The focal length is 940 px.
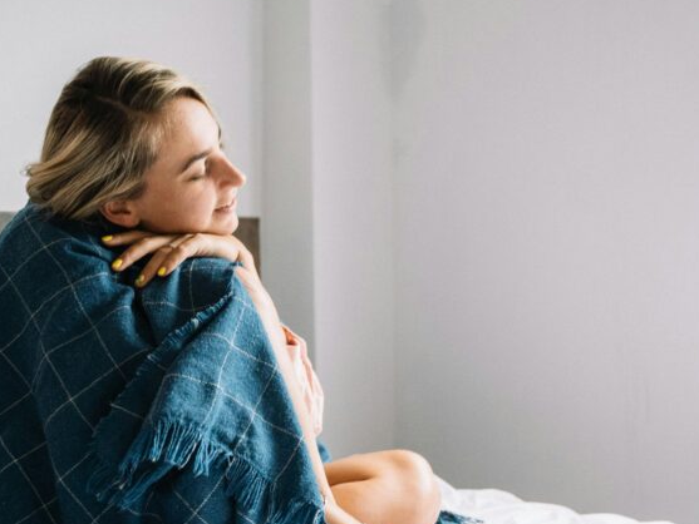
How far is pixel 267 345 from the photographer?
44.3 inches

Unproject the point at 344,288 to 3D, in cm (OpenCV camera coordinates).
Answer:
(-1, 7, 249)

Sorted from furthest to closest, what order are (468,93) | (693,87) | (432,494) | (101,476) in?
(468,93)
(693,87)
(432,494)
(101,476)

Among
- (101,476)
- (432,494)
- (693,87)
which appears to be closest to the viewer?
(101,476)

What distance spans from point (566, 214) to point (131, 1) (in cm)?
114

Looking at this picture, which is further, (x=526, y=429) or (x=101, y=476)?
(x=526, y=429)

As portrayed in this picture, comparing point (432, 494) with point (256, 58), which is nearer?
point (432, 494)

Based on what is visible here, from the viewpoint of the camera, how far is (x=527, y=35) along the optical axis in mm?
2398

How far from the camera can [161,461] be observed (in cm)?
100

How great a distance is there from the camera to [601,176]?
7.44 ft

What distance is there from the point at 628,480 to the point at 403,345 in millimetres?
731

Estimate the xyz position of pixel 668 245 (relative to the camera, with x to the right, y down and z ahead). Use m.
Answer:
(0.74, -0.04, 2.16)

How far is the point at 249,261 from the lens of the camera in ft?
4.45

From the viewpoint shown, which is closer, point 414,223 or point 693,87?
point 693,87

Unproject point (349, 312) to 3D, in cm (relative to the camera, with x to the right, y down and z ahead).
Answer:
(0, 14, 251)

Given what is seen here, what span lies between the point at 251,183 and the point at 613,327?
98 centimetres

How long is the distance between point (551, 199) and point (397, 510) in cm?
125

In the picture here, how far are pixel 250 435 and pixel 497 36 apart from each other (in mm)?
1675

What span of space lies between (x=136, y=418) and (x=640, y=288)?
1.49 m

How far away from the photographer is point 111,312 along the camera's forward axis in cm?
111

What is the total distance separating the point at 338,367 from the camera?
8.11ft

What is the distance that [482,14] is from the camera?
248 cm

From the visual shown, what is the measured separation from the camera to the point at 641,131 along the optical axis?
2205 mm
